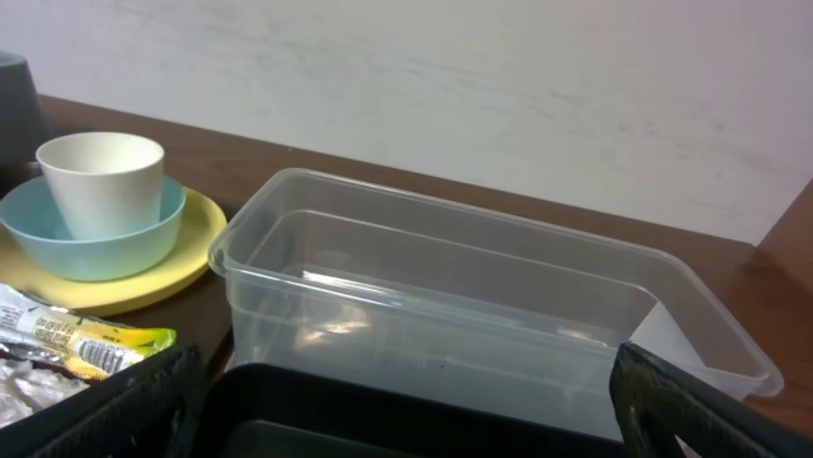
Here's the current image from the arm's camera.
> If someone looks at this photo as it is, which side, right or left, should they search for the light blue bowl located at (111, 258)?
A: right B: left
B
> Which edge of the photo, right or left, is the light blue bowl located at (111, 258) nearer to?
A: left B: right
A
